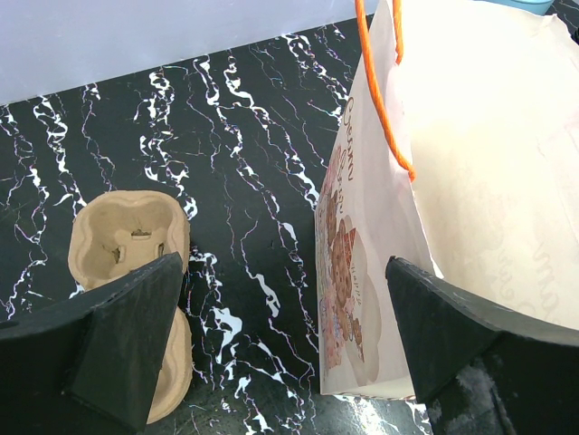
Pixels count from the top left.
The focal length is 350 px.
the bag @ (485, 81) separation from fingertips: 208 millimeters
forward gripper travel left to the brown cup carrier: 157 millimeters
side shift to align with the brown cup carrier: Left 179 millimeters
